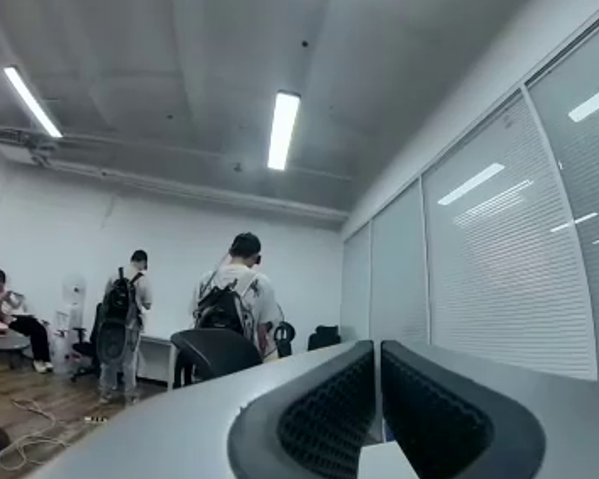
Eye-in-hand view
- more distant: the spot at pixel (183, 315) or the spot at pixel (359, 27): the spot at pixel (183, 315)
- measured depth of the spot at pixel (381, 220): 2.7 m
- true distance the spot at pixel (483, 275) to the spot at pixel (545, 229): 0.5 m
- the spot at pixel (171, 102) distance from viewpoint: 3.3 m
